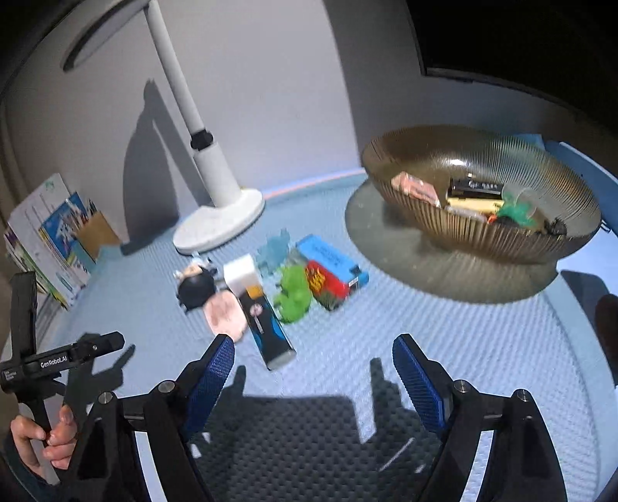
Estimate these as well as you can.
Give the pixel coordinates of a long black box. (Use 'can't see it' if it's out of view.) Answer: (264, 326)
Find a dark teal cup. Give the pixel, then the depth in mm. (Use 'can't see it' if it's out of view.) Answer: can't see it
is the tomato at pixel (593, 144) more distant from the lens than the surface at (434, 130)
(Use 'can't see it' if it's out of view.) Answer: can't see it
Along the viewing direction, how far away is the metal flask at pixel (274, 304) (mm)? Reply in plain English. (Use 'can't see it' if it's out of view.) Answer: can't see it
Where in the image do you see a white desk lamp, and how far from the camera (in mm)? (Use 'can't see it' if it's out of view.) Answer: (220, 216), 329 mm
